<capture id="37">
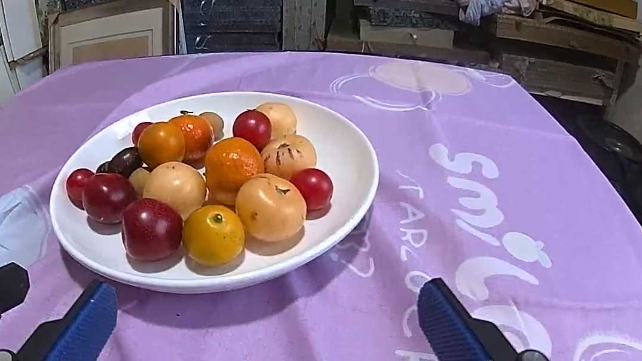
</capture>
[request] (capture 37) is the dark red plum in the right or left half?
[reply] left
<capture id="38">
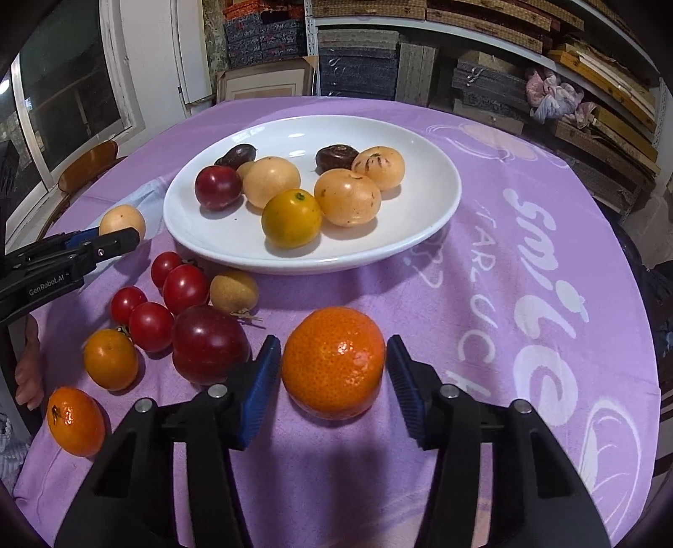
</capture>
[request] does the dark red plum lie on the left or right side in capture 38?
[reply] left
